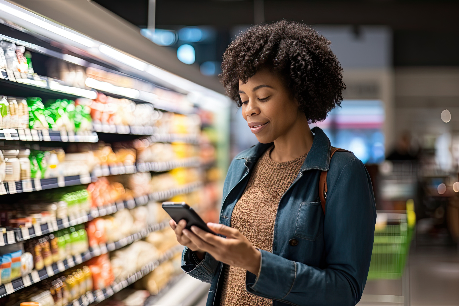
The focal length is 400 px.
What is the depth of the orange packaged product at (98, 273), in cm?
320.5
